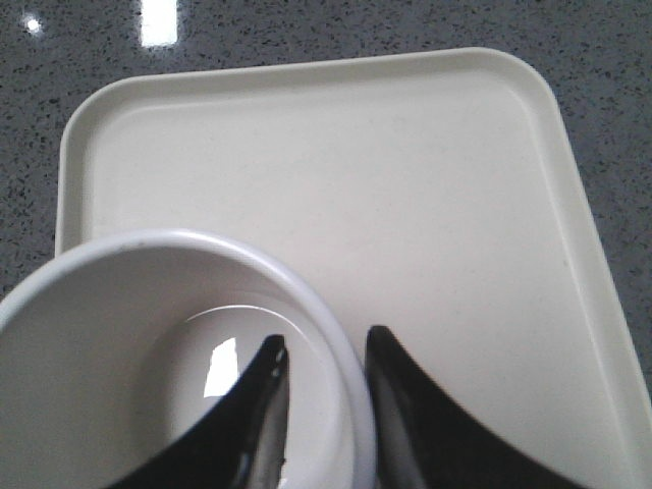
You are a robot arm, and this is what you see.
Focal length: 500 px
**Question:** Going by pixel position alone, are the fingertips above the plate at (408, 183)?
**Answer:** No.

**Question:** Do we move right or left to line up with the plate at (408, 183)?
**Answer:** Right!

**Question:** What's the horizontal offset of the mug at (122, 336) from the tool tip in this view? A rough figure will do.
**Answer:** 6 cm left.

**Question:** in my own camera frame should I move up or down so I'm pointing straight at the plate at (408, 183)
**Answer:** Head up to aim at the plate at (408, 183).

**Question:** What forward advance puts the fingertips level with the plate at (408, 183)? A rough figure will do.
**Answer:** It's 12 cm.

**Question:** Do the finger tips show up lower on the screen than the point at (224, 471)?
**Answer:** No.

